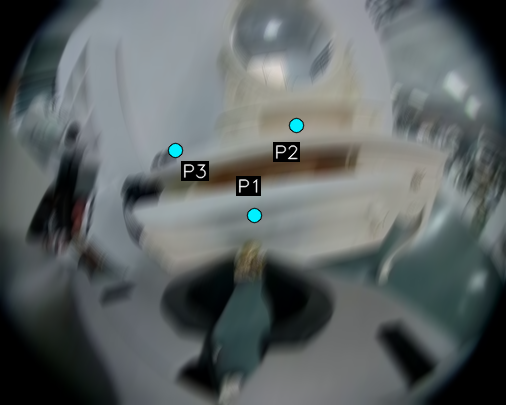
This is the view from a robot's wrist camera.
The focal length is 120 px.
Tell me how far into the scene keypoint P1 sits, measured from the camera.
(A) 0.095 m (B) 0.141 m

A

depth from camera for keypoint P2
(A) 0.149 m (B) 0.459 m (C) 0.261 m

B

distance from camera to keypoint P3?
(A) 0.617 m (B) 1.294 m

A

